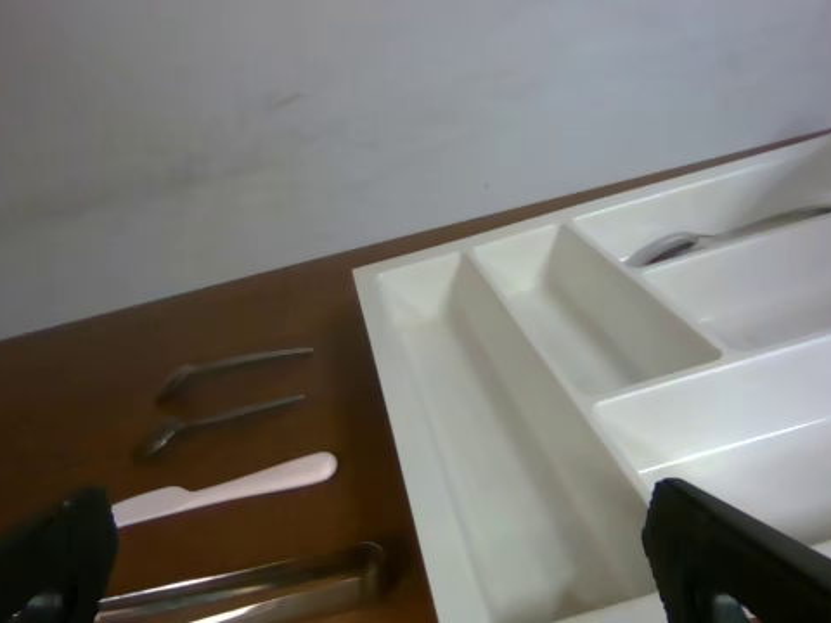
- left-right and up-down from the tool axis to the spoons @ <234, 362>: Left by 0.126m, then down by 0.171m.
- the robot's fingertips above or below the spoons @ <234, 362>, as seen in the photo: Below.
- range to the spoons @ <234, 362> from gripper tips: 0.394m.
